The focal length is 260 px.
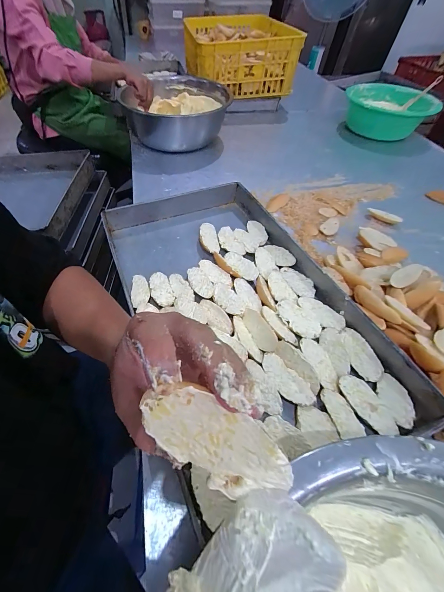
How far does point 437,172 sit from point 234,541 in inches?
44.97

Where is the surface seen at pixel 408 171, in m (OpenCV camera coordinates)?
(0.599, -0.417, 0.915)

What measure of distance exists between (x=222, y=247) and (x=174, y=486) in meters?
0.441

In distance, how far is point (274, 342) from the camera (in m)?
0.474

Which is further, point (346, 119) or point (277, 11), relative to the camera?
point (277, 11)

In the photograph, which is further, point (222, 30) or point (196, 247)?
point (222, 30)

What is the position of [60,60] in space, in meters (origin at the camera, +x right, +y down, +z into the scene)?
(-0.465, -0.679, 0.649)

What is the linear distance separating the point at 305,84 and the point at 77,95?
1114mm

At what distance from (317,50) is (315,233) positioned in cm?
176.0

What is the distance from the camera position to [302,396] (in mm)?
429

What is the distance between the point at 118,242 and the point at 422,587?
667 mm

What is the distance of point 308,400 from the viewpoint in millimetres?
427

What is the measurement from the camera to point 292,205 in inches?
28.83

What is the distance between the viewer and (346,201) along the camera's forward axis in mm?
760

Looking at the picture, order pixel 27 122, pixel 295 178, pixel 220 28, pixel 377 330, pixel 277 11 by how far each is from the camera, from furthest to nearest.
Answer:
pixel 277 11, pixel 220 28, pixel 27 122, pixel 295 178, pixel 377 330

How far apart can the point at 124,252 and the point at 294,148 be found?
744mm

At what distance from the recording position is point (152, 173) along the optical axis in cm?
77.9

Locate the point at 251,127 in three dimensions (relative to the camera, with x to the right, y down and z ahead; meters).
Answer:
(0.107, -0.664, 0.999)

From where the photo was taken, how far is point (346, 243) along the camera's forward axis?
66.5cm

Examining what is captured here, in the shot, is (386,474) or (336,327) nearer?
(386,474)

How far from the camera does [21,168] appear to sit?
71.8 centimetres

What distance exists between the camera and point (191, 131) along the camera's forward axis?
2.668 feet

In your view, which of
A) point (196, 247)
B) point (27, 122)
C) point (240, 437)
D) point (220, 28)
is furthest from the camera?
point (220, 28)
